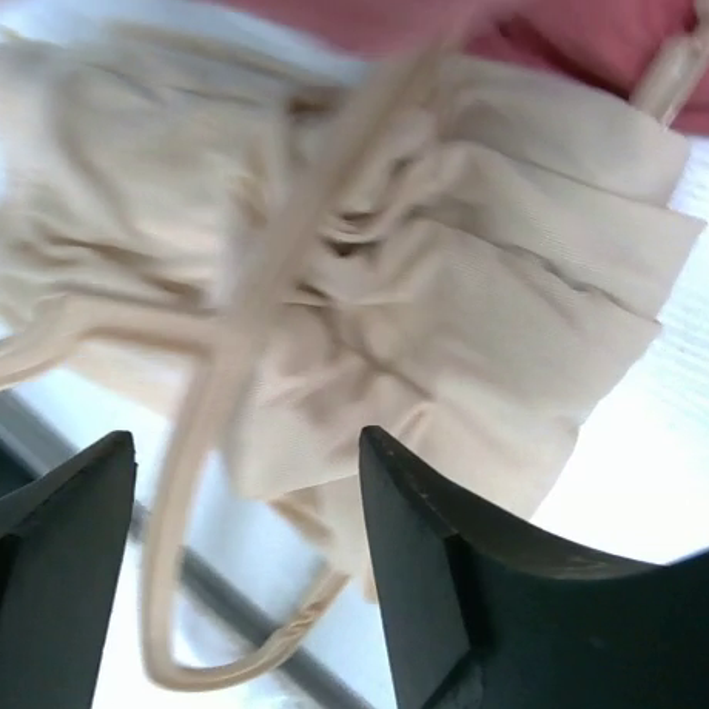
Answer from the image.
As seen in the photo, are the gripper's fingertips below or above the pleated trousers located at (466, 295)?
below
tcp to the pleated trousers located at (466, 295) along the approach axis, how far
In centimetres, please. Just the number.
8.0
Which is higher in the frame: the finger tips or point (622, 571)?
the finger tips
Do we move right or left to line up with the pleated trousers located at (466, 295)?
right
